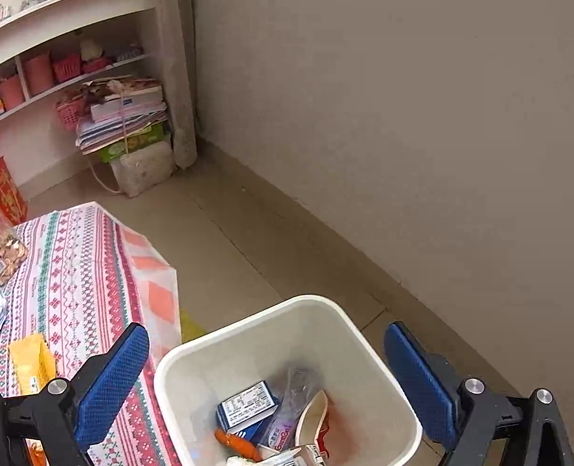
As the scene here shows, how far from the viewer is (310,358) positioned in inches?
15.51

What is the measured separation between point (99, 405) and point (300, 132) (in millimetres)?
647

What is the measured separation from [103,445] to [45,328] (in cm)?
18.3

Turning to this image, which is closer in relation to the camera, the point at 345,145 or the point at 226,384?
the point at 226,384

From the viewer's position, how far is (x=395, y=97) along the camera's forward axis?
16.32 inches

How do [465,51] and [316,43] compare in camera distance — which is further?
[316,43]

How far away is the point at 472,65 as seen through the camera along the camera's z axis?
0.286 metres

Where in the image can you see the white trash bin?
[362,334]

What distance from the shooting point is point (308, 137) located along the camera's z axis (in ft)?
2.045

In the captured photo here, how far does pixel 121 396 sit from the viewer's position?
7.1 cm

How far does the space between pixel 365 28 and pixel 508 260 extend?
438mm

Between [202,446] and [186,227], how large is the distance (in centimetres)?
62.3

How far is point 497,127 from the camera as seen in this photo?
0.300 metres

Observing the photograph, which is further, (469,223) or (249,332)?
(469,223)

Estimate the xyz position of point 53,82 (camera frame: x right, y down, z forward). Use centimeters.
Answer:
(-85.6, -58.4, 70.9)

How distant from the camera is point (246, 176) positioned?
0.898 metres

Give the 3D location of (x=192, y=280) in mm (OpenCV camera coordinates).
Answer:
(-231, 115, 676)

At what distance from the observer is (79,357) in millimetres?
256
